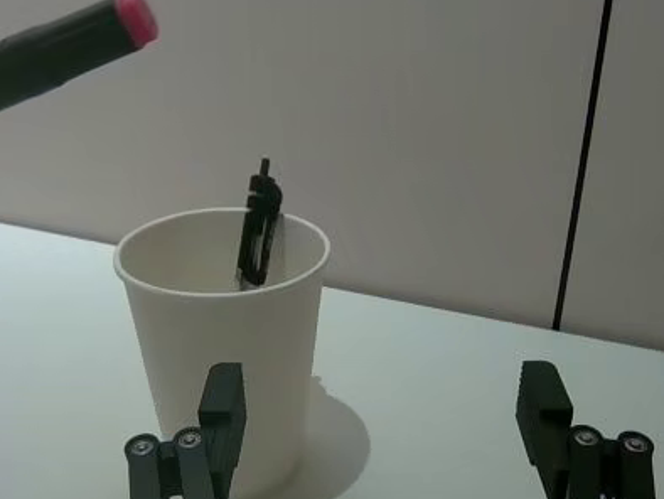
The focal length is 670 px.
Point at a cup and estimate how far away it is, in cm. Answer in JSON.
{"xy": [219, 326], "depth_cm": 24.1}
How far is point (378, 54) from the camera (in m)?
0.41
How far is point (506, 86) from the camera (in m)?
0.39
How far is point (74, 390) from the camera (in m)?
0.37
